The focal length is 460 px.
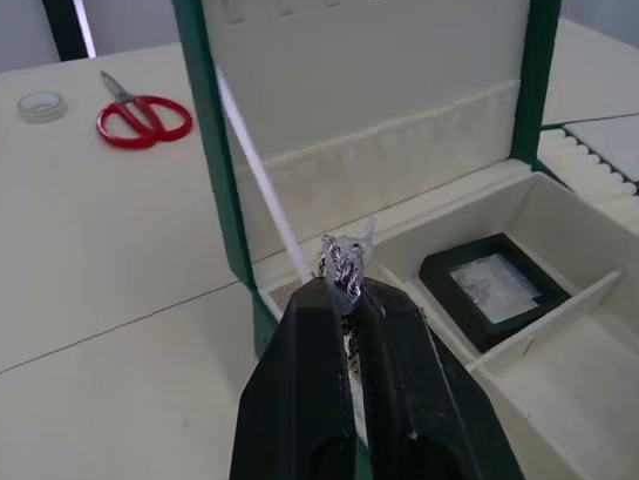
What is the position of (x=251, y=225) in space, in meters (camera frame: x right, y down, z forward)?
(-0.036, -0.007, 0.242)

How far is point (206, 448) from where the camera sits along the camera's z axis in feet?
0.77

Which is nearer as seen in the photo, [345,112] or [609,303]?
[345,112]

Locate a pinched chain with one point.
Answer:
(340, 263)

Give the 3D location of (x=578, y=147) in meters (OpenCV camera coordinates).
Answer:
(0.239, -0.085, 0.436)

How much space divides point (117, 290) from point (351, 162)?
0.578 ft

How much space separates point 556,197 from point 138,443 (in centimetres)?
29.9

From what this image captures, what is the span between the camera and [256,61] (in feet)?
0.69

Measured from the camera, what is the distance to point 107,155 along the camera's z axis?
40.9cm

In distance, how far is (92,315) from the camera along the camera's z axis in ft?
0.95

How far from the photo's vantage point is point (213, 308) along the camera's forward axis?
29.9cm

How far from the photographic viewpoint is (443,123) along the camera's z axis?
29.0 centimetres

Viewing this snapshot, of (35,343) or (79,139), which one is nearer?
(35,343)

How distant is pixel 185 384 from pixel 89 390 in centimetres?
5.3

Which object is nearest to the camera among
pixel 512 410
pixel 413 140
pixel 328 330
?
pixel 328 330

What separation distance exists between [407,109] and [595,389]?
195mm

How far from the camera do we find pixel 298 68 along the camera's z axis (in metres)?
0.22

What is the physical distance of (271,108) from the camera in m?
0.22
